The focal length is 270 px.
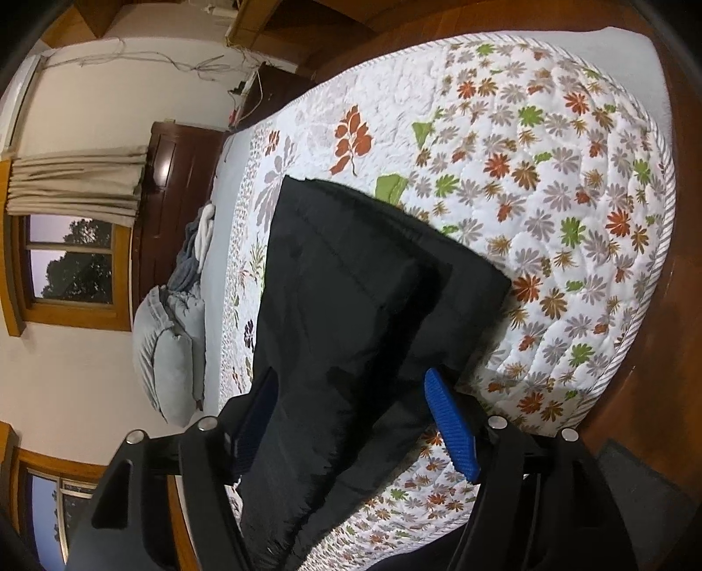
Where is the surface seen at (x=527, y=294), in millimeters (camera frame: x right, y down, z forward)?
(79, -2, 102)

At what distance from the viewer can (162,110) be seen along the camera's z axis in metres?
1.206

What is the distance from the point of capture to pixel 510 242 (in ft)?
0.344

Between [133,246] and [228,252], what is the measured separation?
1.560 metres

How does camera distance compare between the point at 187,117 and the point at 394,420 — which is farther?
the point at 187,117

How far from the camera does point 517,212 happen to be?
0.328 feet

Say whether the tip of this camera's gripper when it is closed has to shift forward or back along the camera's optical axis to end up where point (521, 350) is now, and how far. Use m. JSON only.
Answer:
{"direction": "back", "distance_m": 0.024}

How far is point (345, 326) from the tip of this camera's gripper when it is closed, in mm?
37

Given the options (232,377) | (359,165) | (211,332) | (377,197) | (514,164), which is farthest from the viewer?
(211,332)

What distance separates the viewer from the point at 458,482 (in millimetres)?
128

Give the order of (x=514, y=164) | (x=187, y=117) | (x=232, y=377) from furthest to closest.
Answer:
1. (x=187, y=117)
2. (x=232, y=377)
3. (x=514, y=164)

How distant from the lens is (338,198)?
18.8 centimetres

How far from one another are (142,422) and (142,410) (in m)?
0.136

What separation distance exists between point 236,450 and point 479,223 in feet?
0.444

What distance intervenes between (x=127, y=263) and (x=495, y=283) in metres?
2.399

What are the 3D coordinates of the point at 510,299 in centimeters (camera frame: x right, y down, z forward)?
(7.3, 0.0, 10.8)

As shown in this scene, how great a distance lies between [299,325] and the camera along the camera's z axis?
20.2 cm

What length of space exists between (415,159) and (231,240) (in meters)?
0.669

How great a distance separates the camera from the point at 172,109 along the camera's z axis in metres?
1.243

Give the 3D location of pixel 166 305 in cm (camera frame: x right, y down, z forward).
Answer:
(-108.4, 3.5, 132.7)

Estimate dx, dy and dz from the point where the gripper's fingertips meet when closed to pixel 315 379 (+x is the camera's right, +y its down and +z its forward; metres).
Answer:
(-0.025, 0.019, 0.052)

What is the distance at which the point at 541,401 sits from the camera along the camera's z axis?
0.097m

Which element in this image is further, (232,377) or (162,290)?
(162,290)

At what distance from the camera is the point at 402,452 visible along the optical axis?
147 mm

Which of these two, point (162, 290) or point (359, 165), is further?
point (162, 290)

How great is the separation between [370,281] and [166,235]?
205.1 centimetres

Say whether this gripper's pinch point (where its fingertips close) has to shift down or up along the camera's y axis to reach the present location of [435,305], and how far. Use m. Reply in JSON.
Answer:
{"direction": "up", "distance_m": 0.034}
